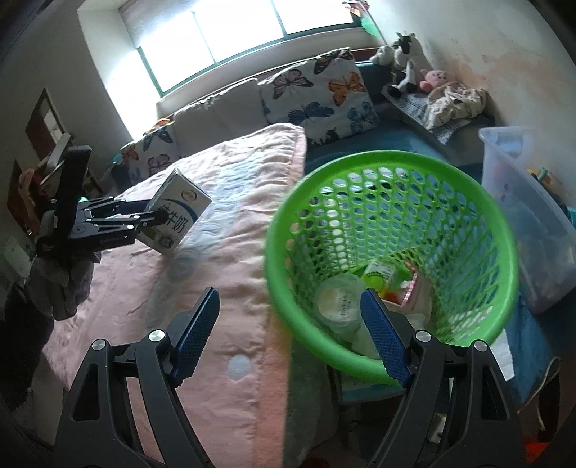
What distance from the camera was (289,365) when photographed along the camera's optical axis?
15.3 cm

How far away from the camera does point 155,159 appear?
47.10 inches

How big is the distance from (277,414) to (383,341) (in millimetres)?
109

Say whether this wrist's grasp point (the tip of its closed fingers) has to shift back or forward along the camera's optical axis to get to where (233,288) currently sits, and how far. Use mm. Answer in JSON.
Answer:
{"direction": "forward", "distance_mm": 85}

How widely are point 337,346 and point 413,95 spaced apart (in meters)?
1.14

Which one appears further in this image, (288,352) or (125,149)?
(125,149)

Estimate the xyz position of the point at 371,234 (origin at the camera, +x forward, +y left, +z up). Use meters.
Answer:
(0.371, -0.143, -0.004)

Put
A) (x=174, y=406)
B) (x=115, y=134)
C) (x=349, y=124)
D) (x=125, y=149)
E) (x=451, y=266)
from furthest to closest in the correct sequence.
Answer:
(x=115, y=134) > (x=125, y=149) > (x=349, y=124) > (x=451, y=266) > (x=174, y=406)

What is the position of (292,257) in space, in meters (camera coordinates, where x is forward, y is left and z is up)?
(0.236, -0.003, -0.027)

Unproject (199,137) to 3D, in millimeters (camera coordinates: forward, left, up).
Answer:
(1147, 532, 555)

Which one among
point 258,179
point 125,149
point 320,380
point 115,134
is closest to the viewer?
point 320,380

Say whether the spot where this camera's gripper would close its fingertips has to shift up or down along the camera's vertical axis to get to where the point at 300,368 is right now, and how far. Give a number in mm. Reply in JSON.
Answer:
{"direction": "down", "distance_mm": 82}

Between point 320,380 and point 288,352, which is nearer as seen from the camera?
point 288,352

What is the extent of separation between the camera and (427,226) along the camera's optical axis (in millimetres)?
296

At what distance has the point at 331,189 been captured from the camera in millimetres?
290

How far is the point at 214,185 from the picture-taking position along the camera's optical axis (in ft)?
1.32

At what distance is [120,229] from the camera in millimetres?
177

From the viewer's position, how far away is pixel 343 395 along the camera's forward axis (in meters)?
0.29

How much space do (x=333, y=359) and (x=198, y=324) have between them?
0.320ft

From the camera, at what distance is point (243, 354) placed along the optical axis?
0.536 feet

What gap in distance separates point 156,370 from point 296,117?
1175 millimetres

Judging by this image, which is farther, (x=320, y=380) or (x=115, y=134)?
(x=115, y=134)

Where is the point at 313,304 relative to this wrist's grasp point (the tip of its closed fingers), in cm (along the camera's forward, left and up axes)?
(14.9, -2.9, -5.7)

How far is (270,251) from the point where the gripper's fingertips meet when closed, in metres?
0.09

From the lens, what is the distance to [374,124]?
1.04 m

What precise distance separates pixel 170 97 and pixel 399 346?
7.839 ft

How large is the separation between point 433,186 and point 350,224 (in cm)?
14.4
